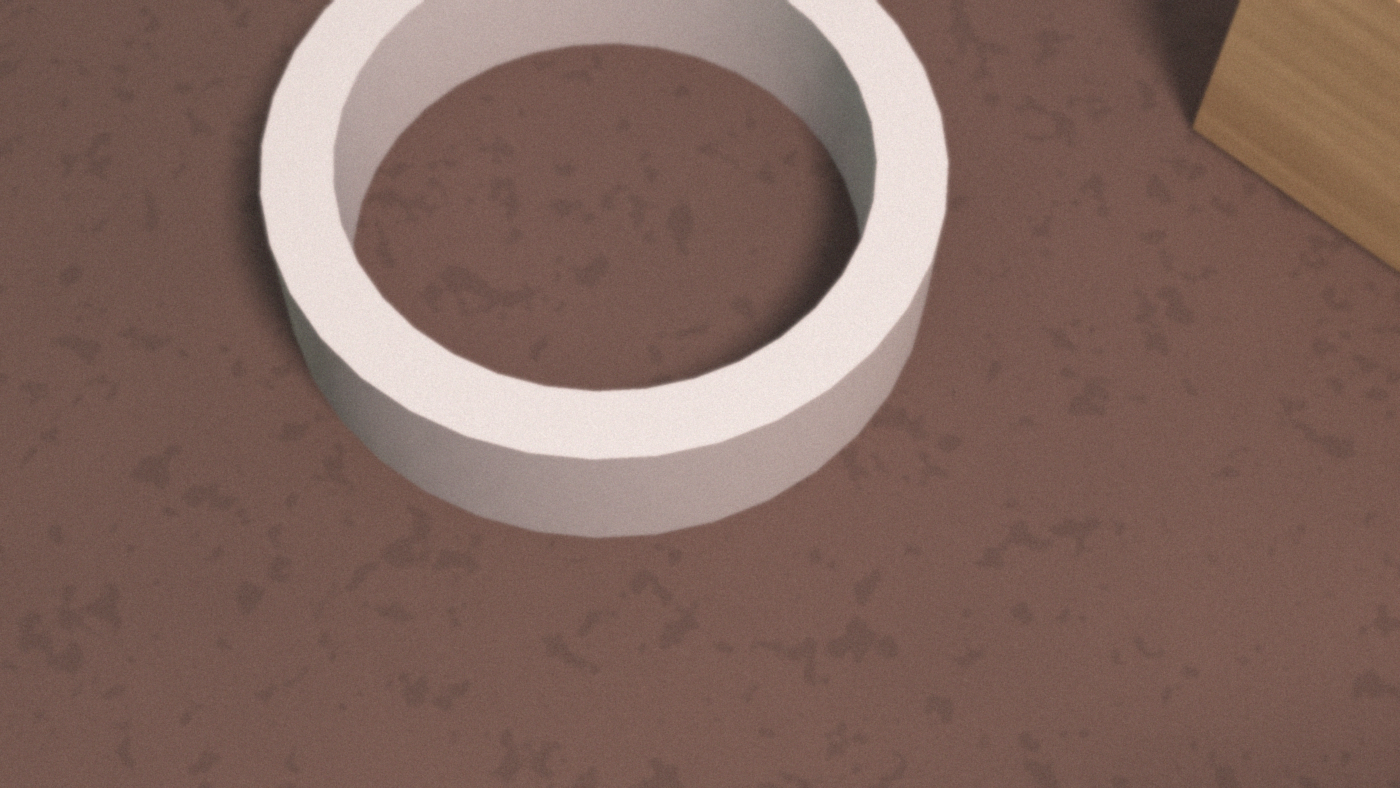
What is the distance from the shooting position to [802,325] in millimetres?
292

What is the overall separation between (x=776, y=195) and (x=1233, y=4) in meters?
0.084

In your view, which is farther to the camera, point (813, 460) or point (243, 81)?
point (243, 81)

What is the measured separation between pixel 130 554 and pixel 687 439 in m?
0.080

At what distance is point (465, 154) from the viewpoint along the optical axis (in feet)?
1.093

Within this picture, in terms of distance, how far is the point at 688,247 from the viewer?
32.6cm

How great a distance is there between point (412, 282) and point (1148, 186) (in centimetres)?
11.3

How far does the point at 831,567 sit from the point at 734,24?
0.285 feet

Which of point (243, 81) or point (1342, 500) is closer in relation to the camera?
point (1342, 500)

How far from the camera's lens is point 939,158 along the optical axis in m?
0.306

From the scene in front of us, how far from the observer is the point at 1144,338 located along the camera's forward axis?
1.051 feet

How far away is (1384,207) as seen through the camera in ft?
1.044

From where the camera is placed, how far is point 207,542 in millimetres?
301

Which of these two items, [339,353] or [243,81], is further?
[243,81]

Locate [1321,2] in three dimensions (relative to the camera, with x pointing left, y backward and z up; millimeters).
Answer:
(-85, -299, 54)

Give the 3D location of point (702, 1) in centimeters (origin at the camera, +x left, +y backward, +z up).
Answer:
(0.0, -33.1, 6.0)

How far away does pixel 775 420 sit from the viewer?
0.285m

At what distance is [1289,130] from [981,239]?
48 mm

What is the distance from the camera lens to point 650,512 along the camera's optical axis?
29.7 centimetres

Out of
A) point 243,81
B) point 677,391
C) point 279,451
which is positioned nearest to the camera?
point 677,391

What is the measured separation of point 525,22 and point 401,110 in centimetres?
2.4

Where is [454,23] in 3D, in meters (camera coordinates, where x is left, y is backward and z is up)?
(0.037, -0.327, 0.056)

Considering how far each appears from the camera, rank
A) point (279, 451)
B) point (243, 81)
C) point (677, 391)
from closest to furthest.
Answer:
point (677, 391) → point (279, 451) → point (243, 81)
